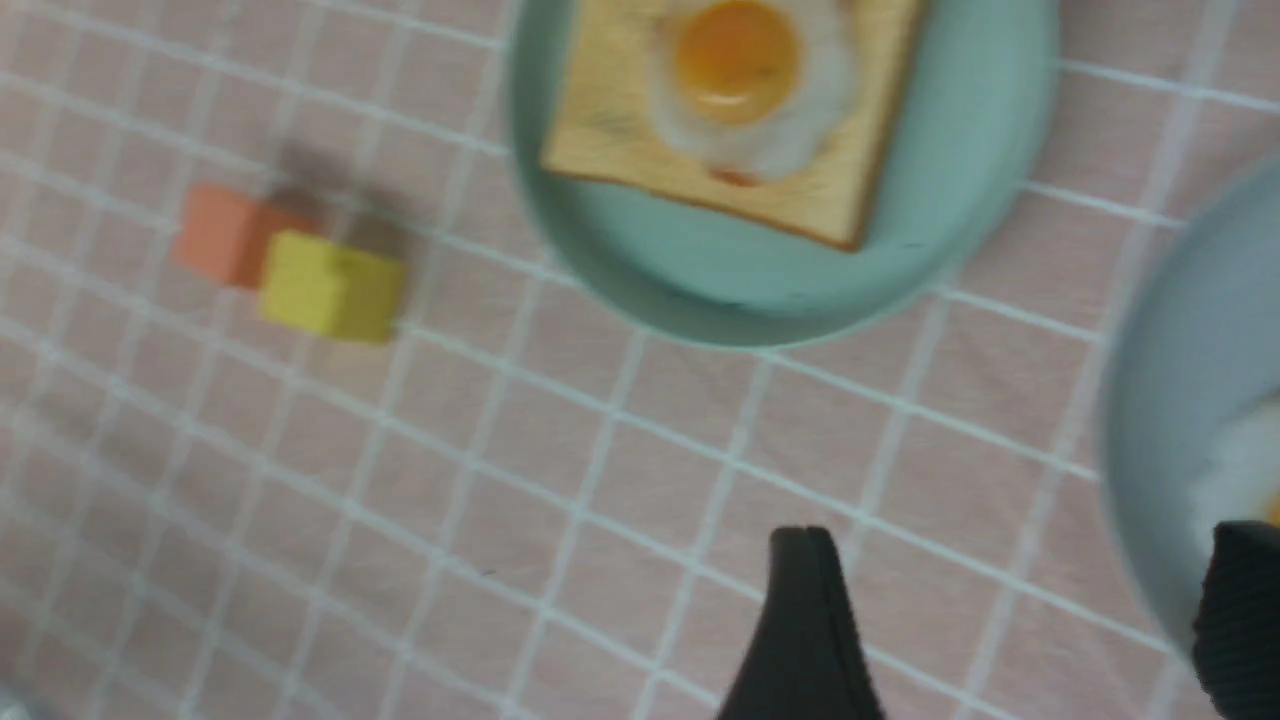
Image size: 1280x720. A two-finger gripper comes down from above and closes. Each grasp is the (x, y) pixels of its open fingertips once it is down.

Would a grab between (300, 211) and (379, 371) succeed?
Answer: No

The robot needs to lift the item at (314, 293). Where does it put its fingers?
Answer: [[307, 384], [396, 197]]

